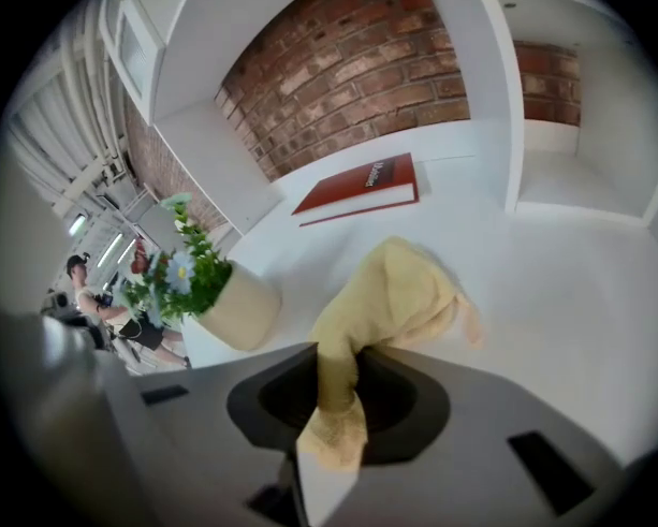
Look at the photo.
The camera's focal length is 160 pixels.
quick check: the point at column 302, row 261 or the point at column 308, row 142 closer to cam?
The point at column 302, row 261.
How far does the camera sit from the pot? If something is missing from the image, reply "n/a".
About 17.0cm.
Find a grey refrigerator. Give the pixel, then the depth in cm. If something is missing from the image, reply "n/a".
n/a
